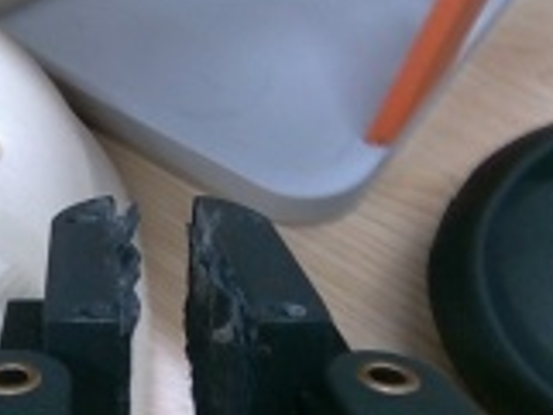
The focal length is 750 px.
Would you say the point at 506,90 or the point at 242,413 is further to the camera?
the point at 506,90

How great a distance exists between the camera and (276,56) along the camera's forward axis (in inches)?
9.39

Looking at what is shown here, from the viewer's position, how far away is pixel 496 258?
18.8cm

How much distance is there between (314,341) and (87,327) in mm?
23

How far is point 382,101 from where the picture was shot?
22.9 cm

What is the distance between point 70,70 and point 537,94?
0.143 meters

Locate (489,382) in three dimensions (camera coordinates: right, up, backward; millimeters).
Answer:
(45, -38, -177)

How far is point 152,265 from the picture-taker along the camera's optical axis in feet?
0.665

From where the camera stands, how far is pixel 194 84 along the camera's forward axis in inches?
9.05

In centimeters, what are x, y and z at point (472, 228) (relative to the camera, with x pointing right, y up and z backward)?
(4.4, -0.5, -19.2)

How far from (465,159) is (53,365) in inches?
7.08

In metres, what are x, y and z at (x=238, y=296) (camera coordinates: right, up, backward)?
(-0.004, -0.010, -0.083)

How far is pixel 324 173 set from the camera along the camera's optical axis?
0.211 metres

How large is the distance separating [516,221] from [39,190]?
113 mm

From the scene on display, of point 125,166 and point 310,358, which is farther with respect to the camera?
point 125,166

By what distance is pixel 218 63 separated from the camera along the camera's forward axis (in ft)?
0.773

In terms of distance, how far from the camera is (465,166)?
23.3 centimetres

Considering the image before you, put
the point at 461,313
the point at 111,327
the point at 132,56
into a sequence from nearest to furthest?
1. the point at 111,327
2. the point at 461,313
3. the point at 132,56

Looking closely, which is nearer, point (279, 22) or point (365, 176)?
point (365, 176)

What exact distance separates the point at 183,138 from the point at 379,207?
0.190ft

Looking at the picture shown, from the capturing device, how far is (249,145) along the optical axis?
0.216 metres

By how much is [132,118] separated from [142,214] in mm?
30

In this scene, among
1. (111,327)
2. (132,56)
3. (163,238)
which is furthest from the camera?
(132,56)
